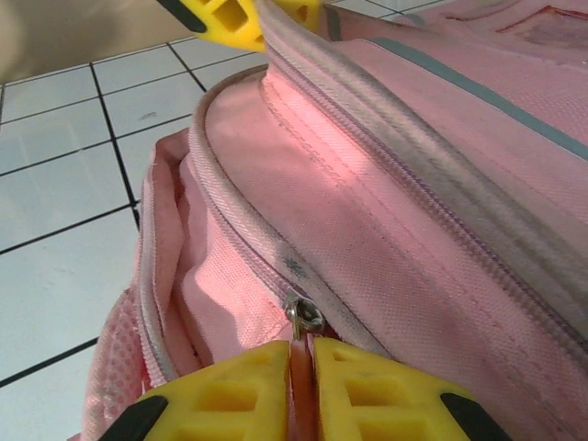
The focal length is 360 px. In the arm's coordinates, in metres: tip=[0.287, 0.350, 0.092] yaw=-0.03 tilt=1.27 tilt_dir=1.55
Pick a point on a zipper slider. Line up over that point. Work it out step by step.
Zipper slider: pixel (307, 321)
Spot straight below the gripper: (301, 358)
Offset right in the image ≈ 0.002 m
Offset up in the image ≈ 0.004 m
Image right, in the arm's axes = (cos(yaw), sin(yaw)) = (cos(-0.03), sin(-0.03)) = (1.000, -0.030)
Image up, in the arm's axes = (-sin(yaw), cos(yaw)) = (0.030, 1.000)
Move = offset right · image right + offset up · image up = 0.002 · (1.000, -0.030) + 0.004 · (0.030, 1.000) = (0.002, 0.004) m
Target = tip + move = (0.287, 0.350) + (0.002, 0.004) = (0.289, 0.354) m
Length of the move = √(0.002² + 0.004²) = 0.004 m
Lined up already (within 0.02 m)? 0.004 < 0.02, so yes
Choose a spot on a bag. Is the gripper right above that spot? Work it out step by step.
Bag: pixel (390, 178)
Spot straight below the gripper: (301, 358)
Offset right in the image ≈ 0.027 m
Offset up in the image ≈ 0.037 m
Image right, in the arm's axes = (cos(yaw), sin(yaw)) = (cos(-0.03), sin(-0.03)) = (1.000, -0.030)
Image up, in the arm's axes = (-sin(yaw), cos(yaw)) = (0.030, 1.000)
Move = offset right · image right + offset up · image up = 0.027 · (1.000, -0.030) + 0.037 · (0.030, 1.000) = (0.028, 0.036) m
Target = tip + move = (0.287, 0.350) + (0.028, 0.036) = (0.315, 0.386) m
Length of the move = √(0.028² + 0.036²) = 0.046 m
Lined up (within 0.02 m)? 0.046 ≥ 0.02, so no
